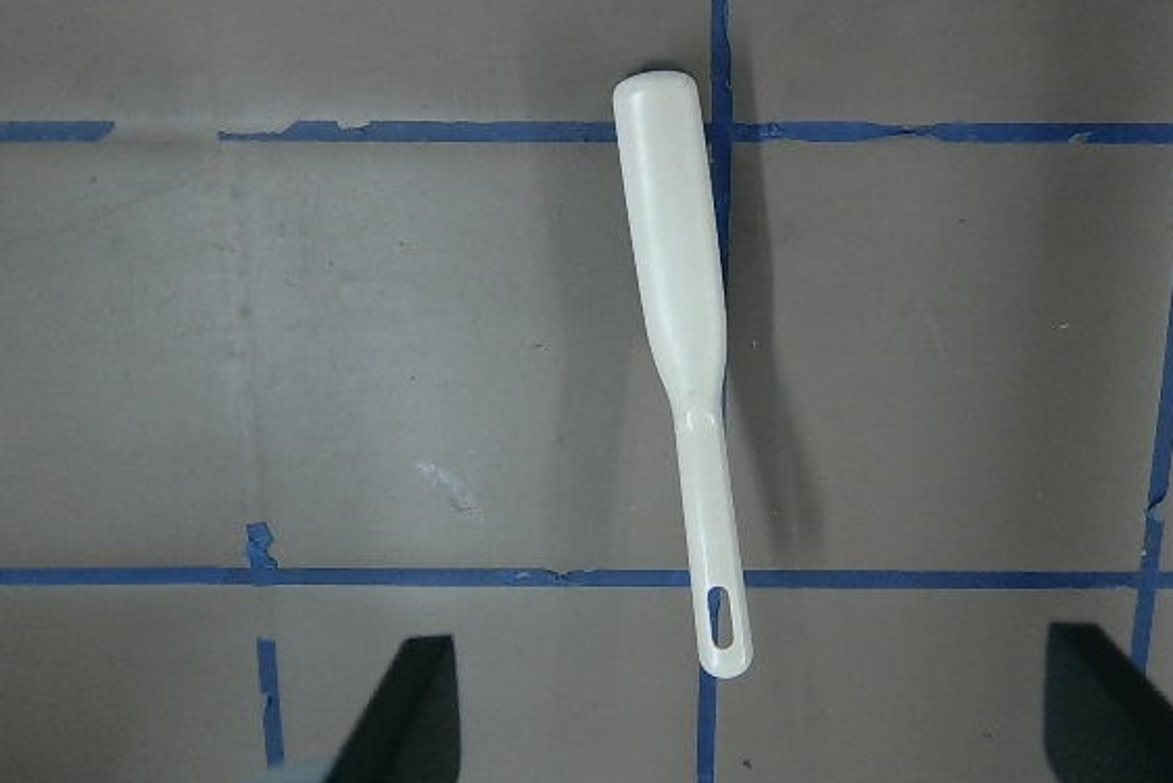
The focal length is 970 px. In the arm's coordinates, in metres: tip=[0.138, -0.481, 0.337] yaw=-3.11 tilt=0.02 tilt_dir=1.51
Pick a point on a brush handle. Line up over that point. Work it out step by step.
Brush handle: pixel (656, 105)
Where the gripper would land: (700, 345)
Gap right in the picture ~ -0.018 m
Gap up in the picture ~ 0.111 m
Picture right, in the arm's axes = (cos(yaw), sin(yaw)) = (cos(-3.11), sin(-3.11)) = (-1.000, -0.032)
Picture up, in the arm's axes = (-sin(yaw), cos(yaw)) = (0.032, -1.000)
Move = gap right * picture right + gap up * picture up = -0.018 * (-1.000, -0.032) + 0.111 * (0.032, -1.000) = (0.022, -0.110) m
Target = tip + move = (0.138, -0.481) + (0.022, -0.110) = (0.160, -0.591) m
Distance to move = sqrt(0.022**2 + (-0.110)**2) = 0.112 m
Lined up before the move (within 0.02 m)? 0.112 >= 0.02, so no
